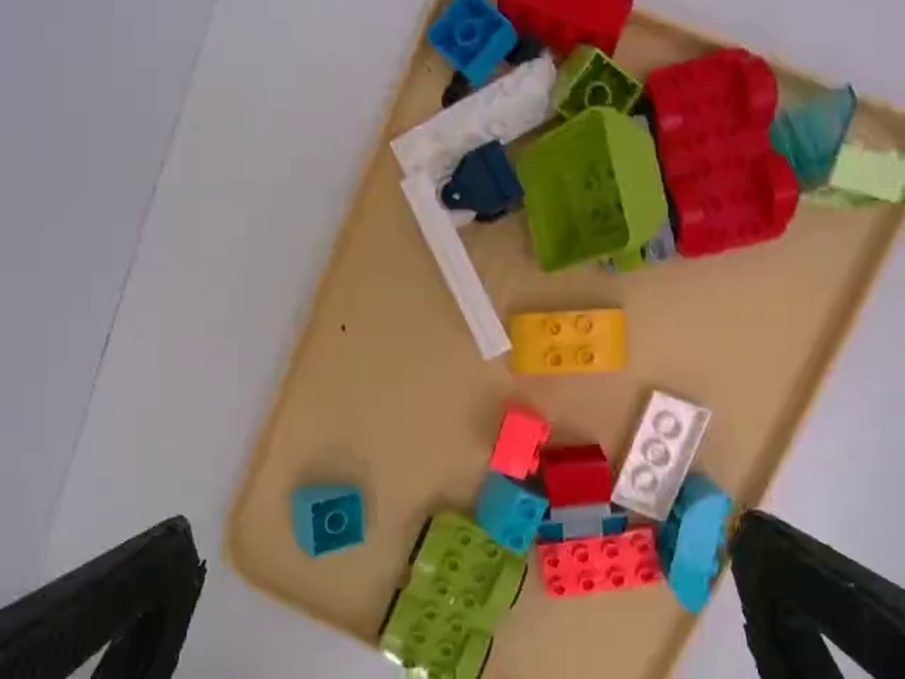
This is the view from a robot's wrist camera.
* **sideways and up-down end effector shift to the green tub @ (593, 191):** 0.058 m right and 0.025 m up.
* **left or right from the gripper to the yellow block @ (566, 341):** Right.
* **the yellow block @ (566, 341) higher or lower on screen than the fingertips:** Higher.
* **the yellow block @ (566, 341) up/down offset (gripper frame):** 0.052 m down.
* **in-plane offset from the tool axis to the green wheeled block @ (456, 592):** 0.005 m left and 0.182 m down.
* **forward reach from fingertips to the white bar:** 0.188 m.
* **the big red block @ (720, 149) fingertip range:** 0.243 m.
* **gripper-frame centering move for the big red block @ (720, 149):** 0.122 m right and 0.041 m up.
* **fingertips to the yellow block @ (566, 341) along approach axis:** 0.188 m.
